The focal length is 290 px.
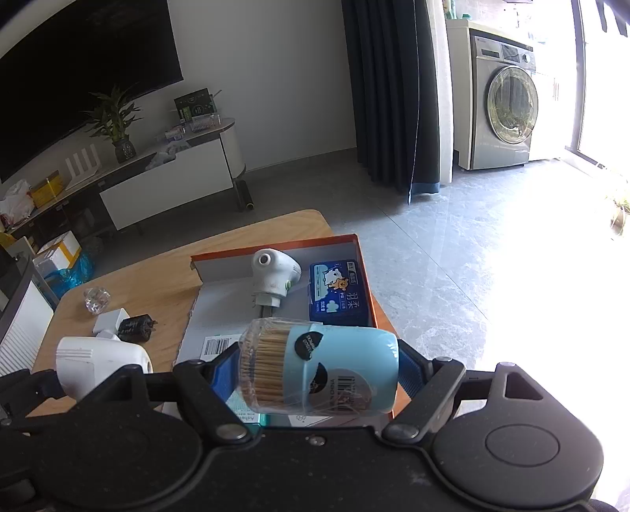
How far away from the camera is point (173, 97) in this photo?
46.70 inches

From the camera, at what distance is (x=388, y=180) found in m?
1.33

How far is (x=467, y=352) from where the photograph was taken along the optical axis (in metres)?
0.68

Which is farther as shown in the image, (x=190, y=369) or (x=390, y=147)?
(x=390, y=147)

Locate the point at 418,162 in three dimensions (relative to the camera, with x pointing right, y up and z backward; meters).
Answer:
(0.430, 0.484, -1.121)

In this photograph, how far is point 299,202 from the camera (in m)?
1.37

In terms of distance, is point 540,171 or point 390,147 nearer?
point 390,147

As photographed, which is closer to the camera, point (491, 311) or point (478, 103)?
point (491, 311)

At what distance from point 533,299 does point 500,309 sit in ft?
0.49

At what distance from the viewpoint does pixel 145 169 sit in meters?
1.03

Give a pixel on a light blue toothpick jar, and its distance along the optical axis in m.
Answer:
[338,362], 0.108 m

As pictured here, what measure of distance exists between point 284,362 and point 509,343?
79.9cm

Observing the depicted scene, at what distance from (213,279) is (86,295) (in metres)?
0.26

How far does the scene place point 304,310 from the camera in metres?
0.34

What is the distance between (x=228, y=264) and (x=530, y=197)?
1.54 m

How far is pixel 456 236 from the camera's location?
1028mm

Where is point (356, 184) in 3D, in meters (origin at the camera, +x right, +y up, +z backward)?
(0.204, 0.468, -1.431)

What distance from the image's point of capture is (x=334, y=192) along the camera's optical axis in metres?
1.40
